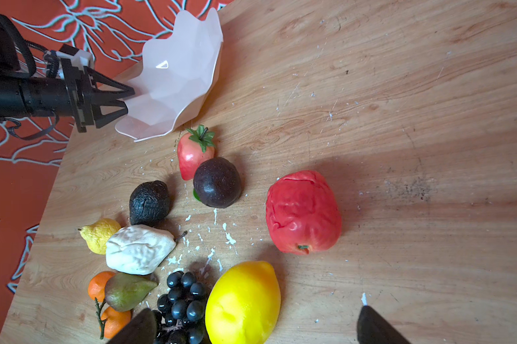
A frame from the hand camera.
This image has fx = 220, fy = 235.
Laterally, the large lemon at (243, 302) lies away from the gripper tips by 1.4cm left.
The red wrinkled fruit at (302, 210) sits 10.4cm from the gripper's fingertips.
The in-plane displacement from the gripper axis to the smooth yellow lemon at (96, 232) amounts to 27.6cm left and 13.7cm down.
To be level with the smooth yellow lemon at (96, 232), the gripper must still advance 24.3cm.
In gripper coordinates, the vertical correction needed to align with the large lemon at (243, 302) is 8.2cm down.
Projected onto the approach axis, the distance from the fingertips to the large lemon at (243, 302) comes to 7.3cm.
